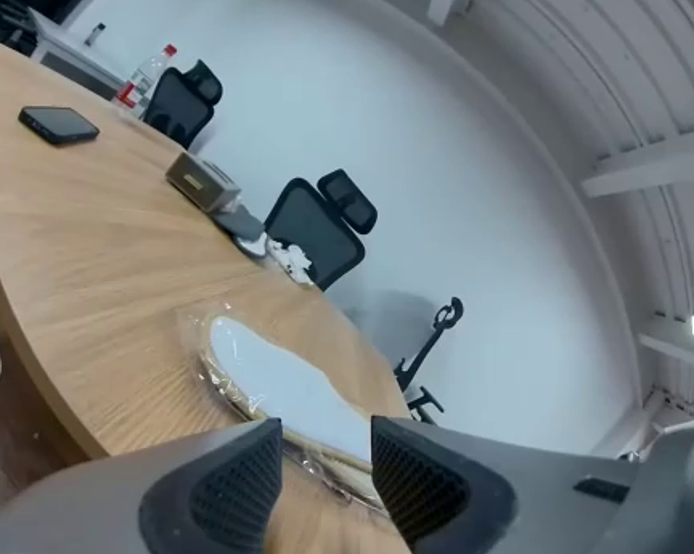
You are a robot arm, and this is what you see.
**Question:** Has the surface at (328, 514) got more than 30 cm of space between it and the camera? Return JSON.
**Answer:** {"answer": false}

**Question:** Has the surface at (519, 426) got more than 290 cm of space between it and the camera? Return JSON.
**Answer:** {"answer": false}

**Question:** Has the surface at (333, 328) got more than 40 cm of space between it and the camera? Return JSON.
**Answer:** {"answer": true}

**Question:** Has the surface at (503, 108) got more than 350 cm of space between it and the camera? Return JSON.
**Answer:** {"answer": false}

**Question:** Has the surface at (397, 236) got more than 400 cm of space between it and the camera? Return JSON.
**Answer:** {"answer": false}

